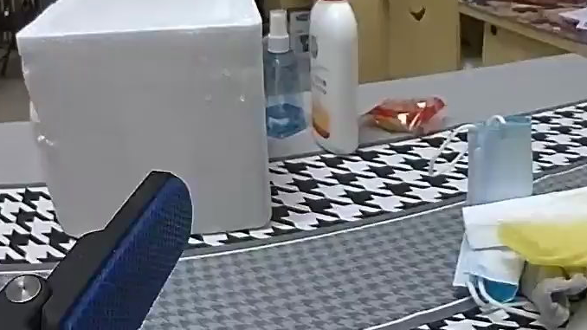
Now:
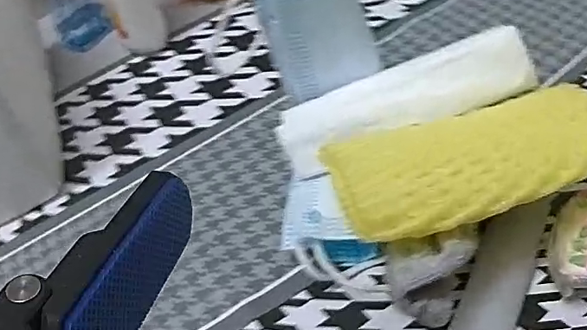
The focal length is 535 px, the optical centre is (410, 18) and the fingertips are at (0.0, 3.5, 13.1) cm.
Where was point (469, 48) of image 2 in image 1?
out of view
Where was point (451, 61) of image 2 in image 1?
[580, 194]
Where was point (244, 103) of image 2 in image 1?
[421, 203]
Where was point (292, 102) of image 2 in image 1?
[467, 205]
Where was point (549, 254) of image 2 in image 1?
out of view
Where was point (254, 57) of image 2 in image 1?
[428, 176]
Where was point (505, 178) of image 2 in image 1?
out of view
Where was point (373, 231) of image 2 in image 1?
[530, 258]
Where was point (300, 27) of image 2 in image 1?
[494, 157]
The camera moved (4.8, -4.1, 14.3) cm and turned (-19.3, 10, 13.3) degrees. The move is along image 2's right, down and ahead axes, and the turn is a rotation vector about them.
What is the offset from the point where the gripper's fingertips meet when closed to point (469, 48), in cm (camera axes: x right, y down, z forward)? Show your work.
In image 1: out of view, so can't triangulate
Depth ≈ 23.0 cm
Right of the camera = (x − centre x) × depth ÷ focal length = (469 − 410) × 23.0 ÷ 535 = 2.5 cm
Down from the camera = (y − centre y) × depth ÷ focal length = (48 − 18) × 23.0 ÷ 535 = 1.3 cm
From the fingertips = (right, down, depth) − fingertips = (2.5, 1.3, 23.0) − (0.0, 3.5, 13.1) = (2.5, -2.2, 9.9) cm
Would the fingertips close on that exact spot? no
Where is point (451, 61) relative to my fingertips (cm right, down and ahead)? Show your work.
In image 1: (580, 194)
Lens distortion: too large to triangulate
Depth ≈ 22.9 cm
Right of the camera = (x − centre x) × depth ÷ focal length = (451 − 410) × 22.9 ÷ 535 = 1.8 cm
Down from the camera = (y − centre y) × depth ÷ focal length = (61 − 18) × 22.9 ÷ 535 = 1.8 cm
From the fingertips = (right, down, depth) − fingertips = (1.8, 1.8, 22.9) − (0.0, 3.5, 13.1) = (1.8, -1.7, 9.8) cm
Would the fingertips close on that exact spot? no
